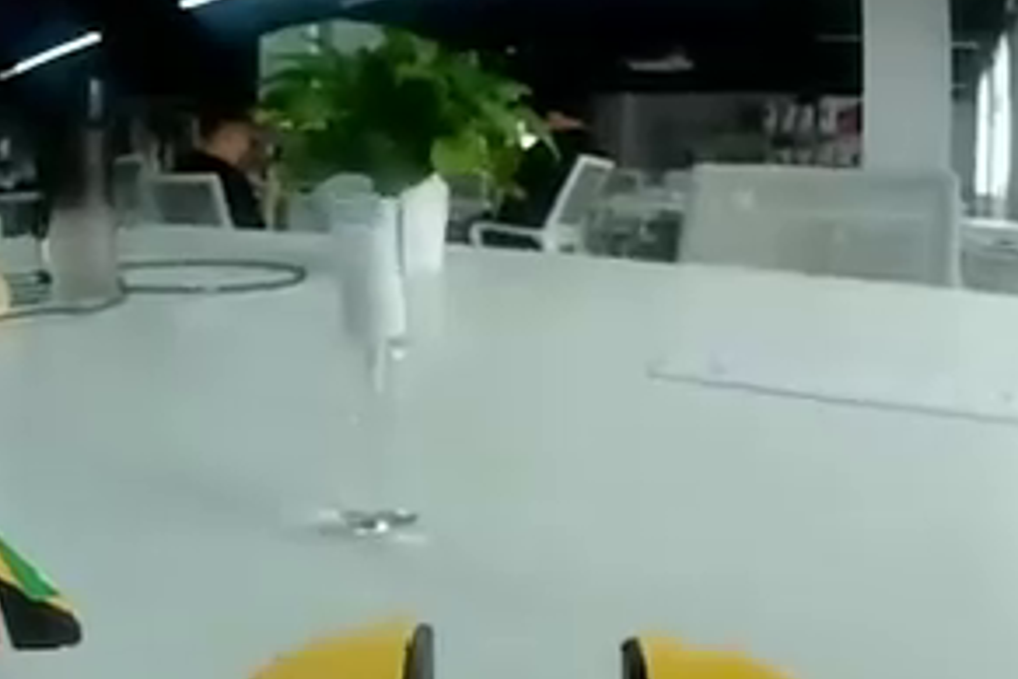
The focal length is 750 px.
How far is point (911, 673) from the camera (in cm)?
17.0
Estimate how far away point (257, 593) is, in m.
0.21
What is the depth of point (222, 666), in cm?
17.1
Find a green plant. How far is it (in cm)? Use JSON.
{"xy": [393, 110], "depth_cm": 84.3}
